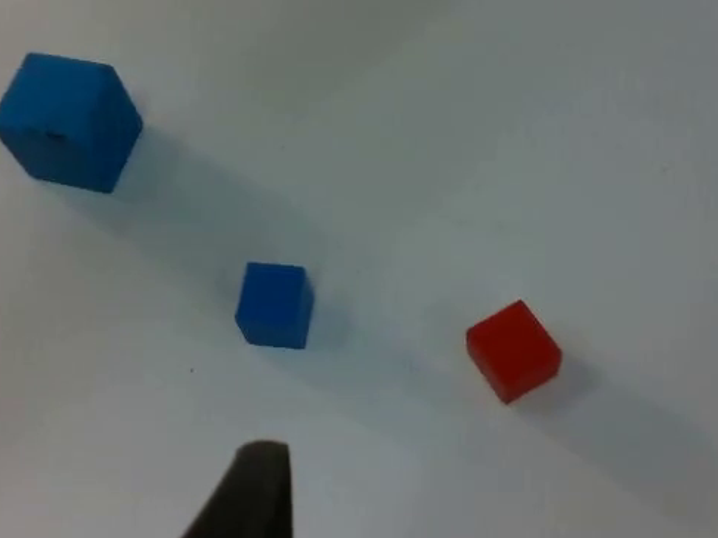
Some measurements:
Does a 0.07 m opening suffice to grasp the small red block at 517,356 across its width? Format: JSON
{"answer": true}
